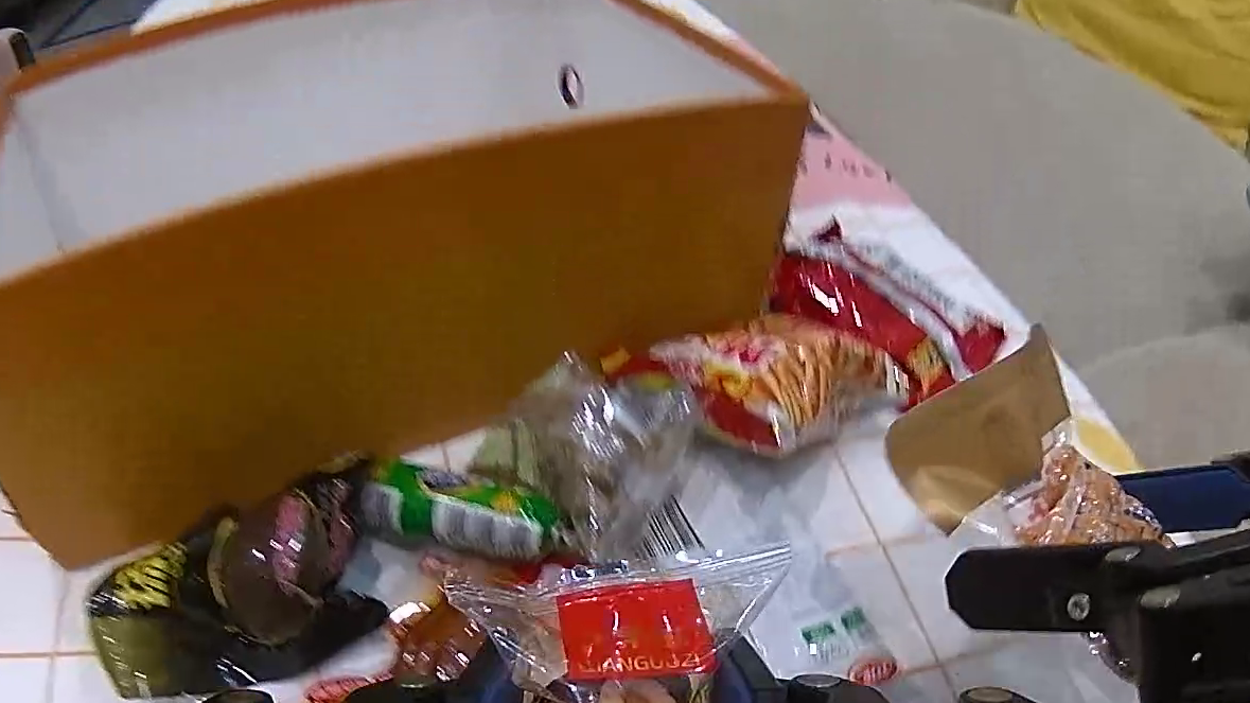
Considering the gripper fingers open to 2 inches, is the green packet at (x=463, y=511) narrow enough to fit between them? Format: JSON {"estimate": true}
To get the orange box at (x=234, y=248) to the horizontal middle of the wrist-camera image, which way does it need to be moved sideways? Format: JSON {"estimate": "right"}
The orange box at (x=234, y=248) stays where it is. Does the green packet need to be moved left or right to reach it? Format: JSON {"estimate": "left"}
